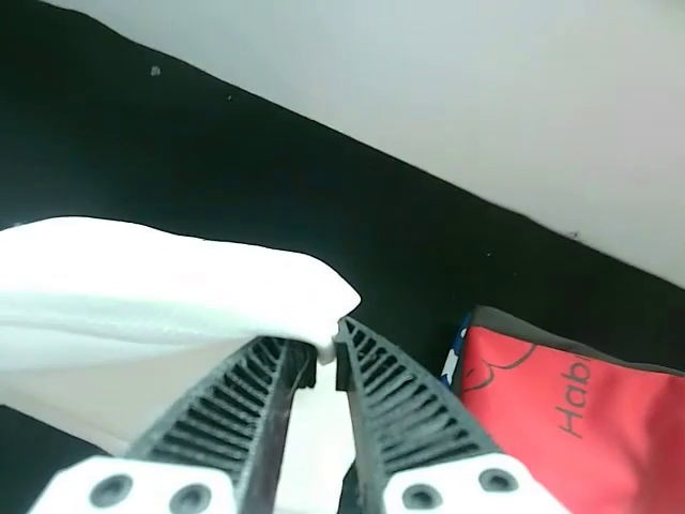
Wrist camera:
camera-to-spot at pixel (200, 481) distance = 73 millimetres.
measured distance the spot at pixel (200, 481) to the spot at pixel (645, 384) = 310 millimetres.
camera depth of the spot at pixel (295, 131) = 409 millimetres.
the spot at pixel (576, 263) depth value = 416 millimetres.
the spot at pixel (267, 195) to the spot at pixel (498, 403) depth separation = 104 millimetres.
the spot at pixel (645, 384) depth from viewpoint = 301 millimetres.
